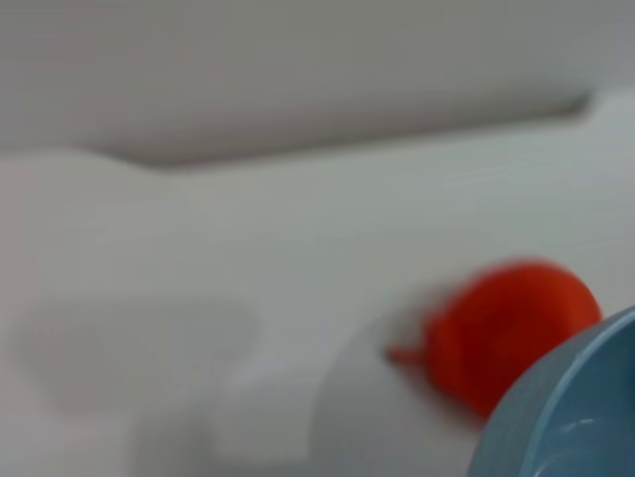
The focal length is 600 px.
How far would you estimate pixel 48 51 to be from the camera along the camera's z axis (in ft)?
0.86

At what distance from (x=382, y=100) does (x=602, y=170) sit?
182 millimetres

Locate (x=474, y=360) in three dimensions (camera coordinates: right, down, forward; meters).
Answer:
(0.077, 0.056, 0.286)

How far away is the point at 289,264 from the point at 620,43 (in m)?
0.28

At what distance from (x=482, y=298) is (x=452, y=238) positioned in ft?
0.26

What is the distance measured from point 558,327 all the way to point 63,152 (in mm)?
260

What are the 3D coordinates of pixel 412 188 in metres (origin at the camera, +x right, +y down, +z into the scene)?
(0.064, -0.033, 0.382)

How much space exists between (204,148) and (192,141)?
0.01 m

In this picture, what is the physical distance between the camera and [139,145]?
0.34 metres

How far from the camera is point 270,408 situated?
0.28 m

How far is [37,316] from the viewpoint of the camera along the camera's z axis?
274 millimetres

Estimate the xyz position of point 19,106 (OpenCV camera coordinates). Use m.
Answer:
(-0.136, -0.063, 0.286)

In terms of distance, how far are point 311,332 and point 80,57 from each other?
0.17m

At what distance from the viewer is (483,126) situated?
1.445ft

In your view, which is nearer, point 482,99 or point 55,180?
point 55,180

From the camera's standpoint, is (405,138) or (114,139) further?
(405,138)

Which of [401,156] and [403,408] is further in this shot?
[401,156]

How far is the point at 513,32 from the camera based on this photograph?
0.36 metres

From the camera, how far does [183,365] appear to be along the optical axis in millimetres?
279

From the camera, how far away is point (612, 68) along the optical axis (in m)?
0.44

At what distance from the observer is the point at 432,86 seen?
1.245 feet
